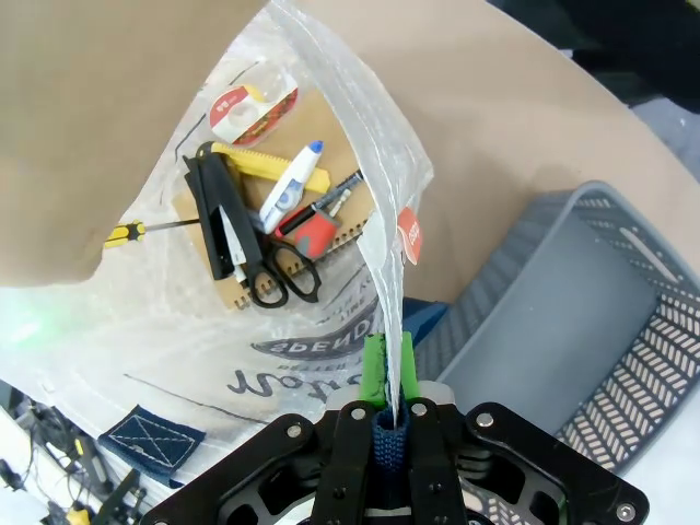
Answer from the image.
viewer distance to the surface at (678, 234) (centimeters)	34.7
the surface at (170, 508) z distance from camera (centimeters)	6.9
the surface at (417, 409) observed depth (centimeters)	10.4
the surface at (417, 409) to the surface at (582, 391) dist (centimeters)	38.1
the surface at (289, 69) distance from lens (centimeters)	37.4
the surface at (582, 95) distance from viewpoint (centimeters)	34.1
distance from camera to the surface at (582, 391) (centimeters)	38.4
